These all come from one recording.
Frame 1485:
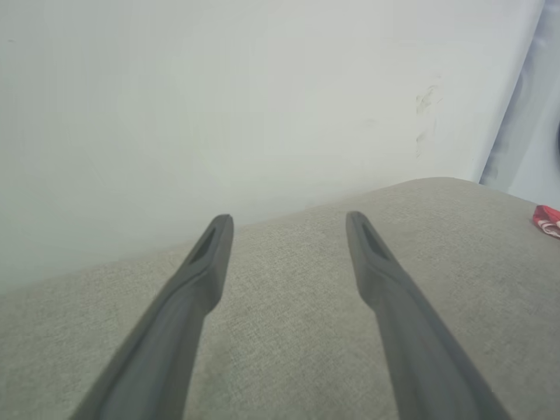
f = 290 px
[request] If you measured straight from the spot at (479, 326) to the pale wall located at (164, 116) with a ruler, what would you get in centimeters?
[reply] 39.3 cm
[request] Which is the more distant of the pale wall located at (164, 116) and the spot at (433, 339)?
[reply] the pale wall located at (164, 116)
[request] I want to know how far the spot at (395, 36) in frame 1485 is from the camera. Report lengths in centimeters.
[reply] 51.6 cm
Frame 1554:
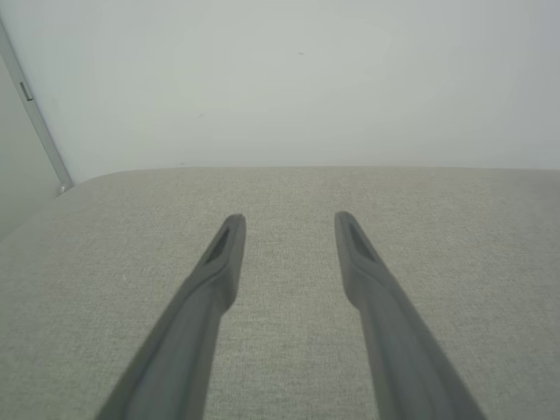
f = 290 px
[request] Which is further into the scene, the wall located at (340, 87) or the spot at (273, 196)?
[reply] the wall located at (340, 87)
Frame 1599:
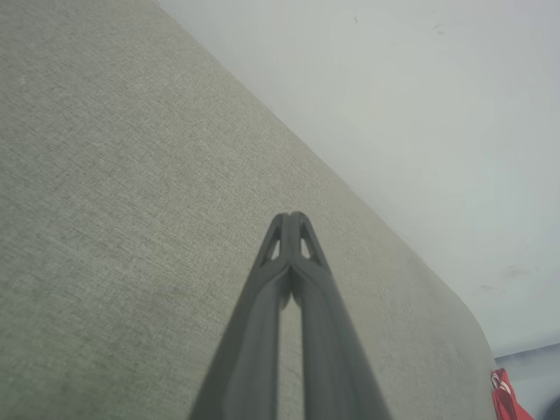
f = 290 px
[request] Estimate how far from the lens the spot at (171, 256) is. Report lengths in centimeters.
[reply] 19.2 cm
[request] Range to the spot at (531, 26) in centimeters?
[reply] 42.3 cm
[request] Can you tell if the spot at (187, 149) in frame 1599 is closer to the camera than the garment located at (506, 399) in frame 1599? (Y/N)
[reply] Y
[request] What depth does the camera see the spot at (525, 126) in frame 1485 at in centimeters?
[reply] 81.8 cm
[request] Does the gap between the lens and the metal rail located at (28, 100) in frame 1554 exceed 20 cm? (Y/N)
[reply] Y
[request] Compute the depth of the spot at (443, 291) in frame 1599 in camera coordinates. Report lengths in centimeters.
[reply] 53.0 cm
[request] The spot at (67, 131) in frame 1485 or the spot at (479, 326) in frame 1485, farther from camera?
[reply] the spot at (67, 131) in frame 1485
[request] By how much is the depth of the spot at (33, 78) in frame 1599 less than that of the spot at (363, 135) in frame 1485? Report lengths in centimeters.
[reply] 38.4 cm
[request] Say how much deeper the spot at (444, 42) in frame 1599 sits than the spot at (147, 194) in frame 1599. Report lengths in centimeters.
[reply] 26.1 cm
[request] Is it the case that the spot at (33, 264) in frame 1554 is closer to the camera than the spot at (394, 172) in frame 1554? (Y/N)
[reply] Y
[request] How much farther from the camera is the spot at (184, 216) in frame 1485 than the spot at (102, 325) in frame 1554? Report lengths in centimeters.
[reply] 20.1 cm
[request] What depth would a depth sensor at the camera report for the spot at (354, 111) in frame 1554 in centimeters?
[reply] 58.7 cm
